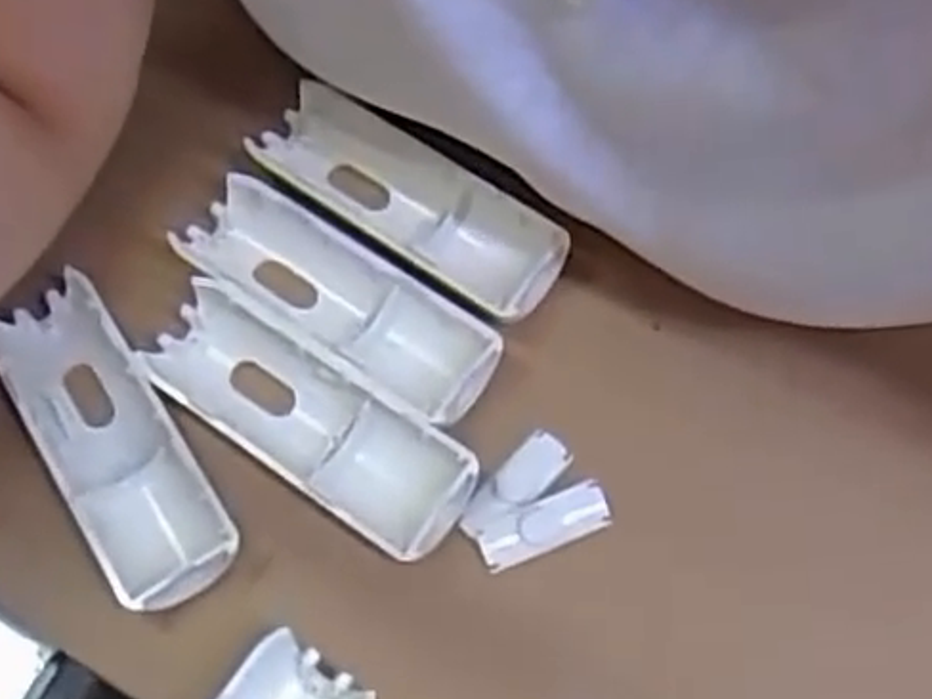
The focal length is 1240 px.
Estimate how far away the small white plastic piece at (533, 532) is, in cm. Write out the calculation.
Edge pixels: (479, 552), (606, 498)
Actual size ≈ 3.6 cm
Size in the image = √((606 - 479)² + (552 - 498)²) = 138 px
Distance from the camera = focal length · actual size / size in the image = 1240 · 3.6 / 138 = 32.3 cm
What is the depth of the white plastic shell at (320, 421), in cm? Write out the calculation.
Edge pixels: (163, 334), (451, 529)
Actual size ≈ 9.4 cm
Size in the image = √((451 - 163)² + (529 - 334)²) = 348 px
Distance from the camera = focal length · actual size / size in the image = 1240 · 9.4 / 348 = 33.5 cm
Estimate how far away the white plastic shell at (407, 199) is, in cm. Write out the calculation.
Edge pixels: (284, 116), (550, 287)
Actual size ≈ 9.3 cm
Size in the image = √((550 - 284)² + (287 - 116)²) = 316 px
Distance from the camera = focal length · actual size / size in the image = 1240 · 9.3 / 316 = 36.5 cm
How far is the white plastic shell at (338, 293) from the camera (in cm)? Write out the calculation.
Edge pixels: (210, 205), (485, 388)
Actual size ≈ 9.3 cm
Size in the image = √((485 - 210)² + (388 - 205)²) = 330 px
Distance from the camera = focal length · actual size / size in the image = 1240 · 9.3 / 330 = 34.9 cm
